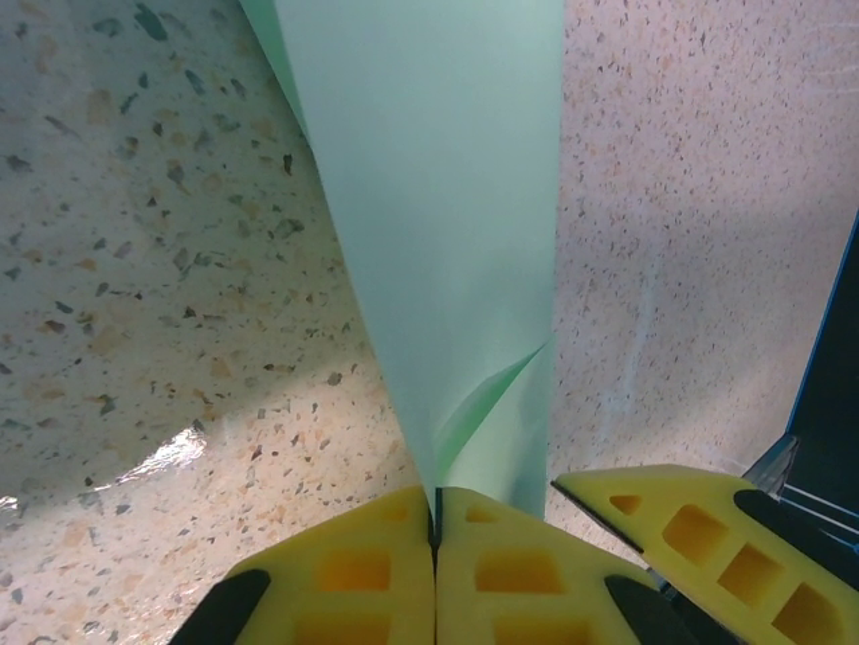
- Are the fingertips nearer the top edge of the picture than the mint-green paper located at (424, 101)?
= no
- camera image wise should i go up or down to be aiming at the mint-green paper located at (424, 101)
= up
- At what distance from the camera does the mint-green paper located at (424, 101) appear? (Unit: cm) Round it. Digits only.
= 12
